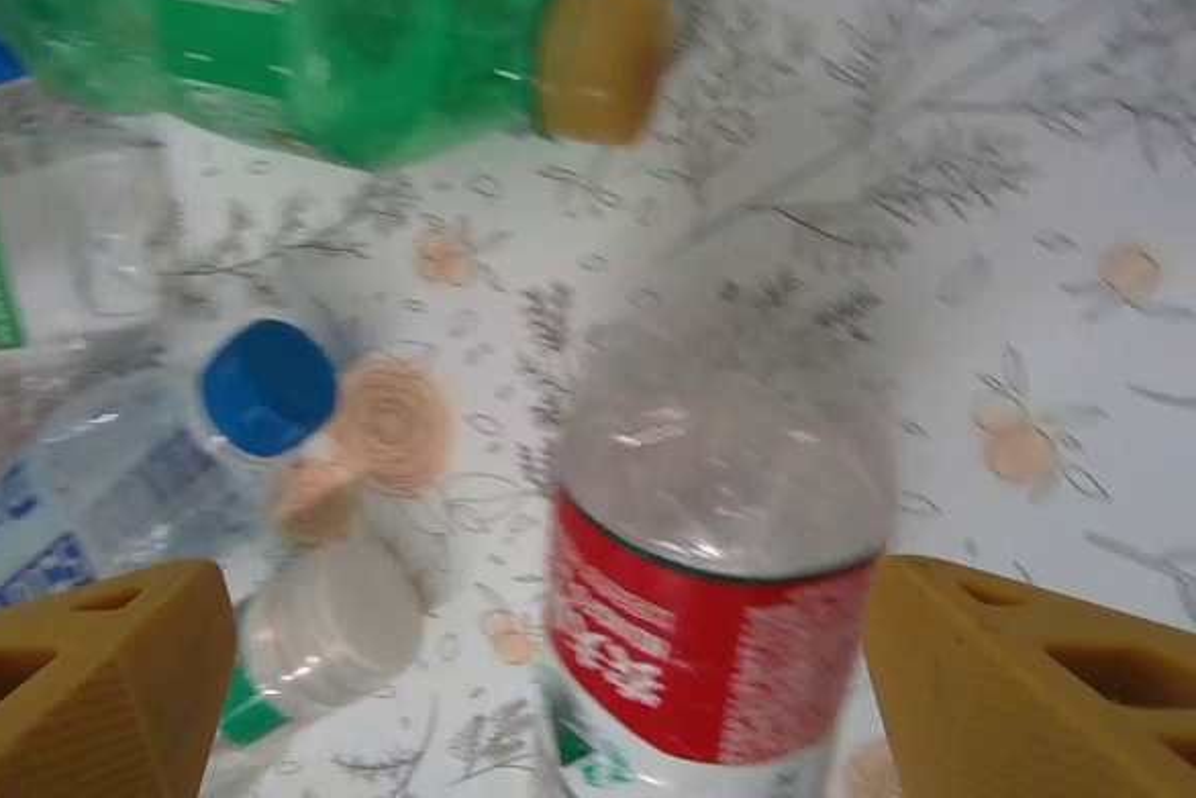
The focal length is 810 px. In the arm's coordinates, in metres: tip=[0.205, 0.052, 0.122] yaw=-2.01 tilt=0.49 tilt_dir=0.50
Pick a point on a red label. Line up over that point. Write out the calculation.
Red label: at (727, 594)
Where the gripper would land: (642, 484)
Gap right in the picture ≈ 0.015 m
Gap up in the picture ≈ -0.015 m
Picture right, in the arm's axes = (cos(yaw), sin(yaw)) = (cos(-2.01), sin(-2.01)) = (-0.425, -0.905)
Picture up, in the arm's axes = (-sin(yaw), cos(yaw)) = (0.905, -0.425)
Move = gap right × picture right + gap up × picture up = 0.015 × (-0.425, -0.905) + (-0.015) × (0.905, -0.425) = (-0.020, -0.007) m
Target = tip + move = (0.205, 0.052) + (-0.020, -0.007) = (0.185, 0.045) m
Distance to move = √((-0.020)² + (-0.007)²) = 0.021 m
Lined up before moving (within 0.02 m)? 0.021 ≥ 0.02, so no
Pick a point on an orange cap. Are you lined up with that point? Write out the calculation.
Orange cap: at (603, 62)
Where the gripper would land: (642, 484)
Gap right in the picture ≈ -0.016 m
Gap up in the picture ≈ 0.069 m
Picture right, in the arm's axes = (cos(yaw), sin(yaw)) = (cos(-2.01), sin(-2.01)) = (-0.425, -0.905)
Picture up, in the arm's axes = (-sin(yaw), cos(yaw)) = (0.905, -0.425)
Move = gap right × picture right + gap up × picture up = -0.016 × (-0.425, -0.905) + 0.069 × (0.905, -0.425) = (0.069, -0.015) m
Target = tip + move = (0.205, 0.052) + (0.069, -0.015) = (0.274, 0.037) m
Distance to move = √(0.069² + (-0.015)²) = 0.071 m
Lined up (within 0.02 m)? 0.071 ≥ 0.02, so no
